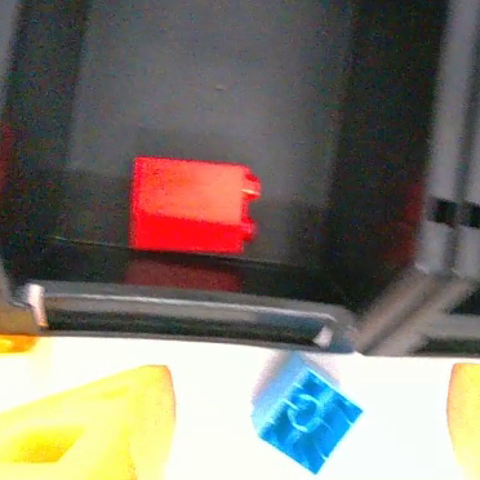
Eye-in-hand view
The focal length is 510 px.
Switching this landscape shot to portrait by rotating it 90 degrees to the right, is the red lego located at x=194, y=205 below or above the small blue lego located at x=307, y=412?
above
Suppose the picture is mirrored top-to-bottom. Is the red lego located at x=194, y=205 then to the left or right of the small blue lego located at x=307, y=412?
left
